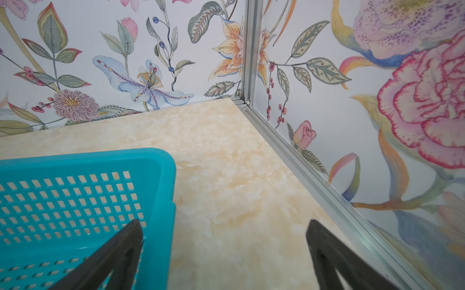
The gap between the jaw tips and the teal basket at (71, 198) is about 177 millimetres.
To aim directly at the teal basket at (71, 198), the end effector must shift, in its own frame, down.
